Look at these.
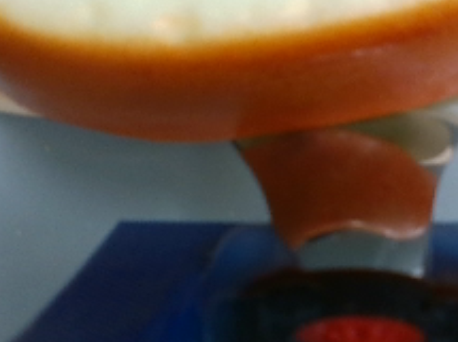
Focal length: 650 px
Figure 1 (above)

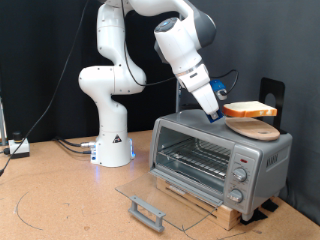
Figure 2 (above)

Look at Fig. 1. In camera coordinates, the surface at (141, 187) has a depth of 14 cm.
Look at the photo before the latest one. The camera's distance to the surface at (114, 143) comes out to 14 cm.
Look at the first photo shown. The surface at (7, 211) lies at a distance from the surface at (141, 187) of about 3 cm.
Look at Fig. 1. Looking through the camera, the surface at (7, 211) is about 14 cm away.
